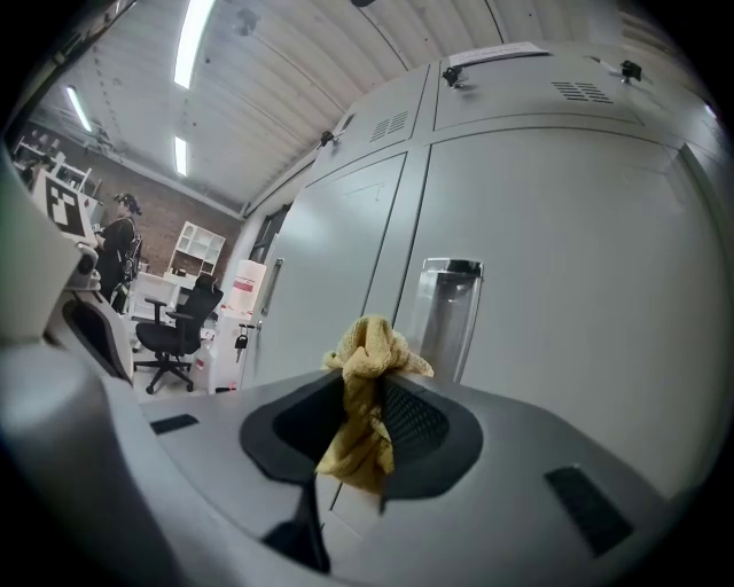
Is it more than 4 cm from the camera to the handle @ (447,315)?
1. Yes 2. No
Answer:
1. Yes
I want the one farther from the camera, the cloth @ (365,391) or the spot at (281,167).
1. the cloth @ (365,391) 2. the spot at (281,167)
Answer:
2. the spot at (281,167)
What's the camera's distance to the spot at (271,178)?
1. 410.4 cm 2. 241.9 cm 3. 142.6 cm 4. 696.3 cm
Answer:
2. 241.9 cm
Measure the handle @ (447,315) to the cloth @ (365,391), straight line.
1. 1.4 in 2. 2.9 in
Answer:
2. 2.9 in
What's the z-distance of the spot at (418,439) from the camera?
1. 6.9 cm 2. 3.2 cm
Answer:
1. 6.9 cm
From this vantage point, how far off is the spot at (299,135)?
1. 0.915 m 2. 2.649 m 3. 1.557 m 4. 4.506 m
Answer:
3. 1.557 m
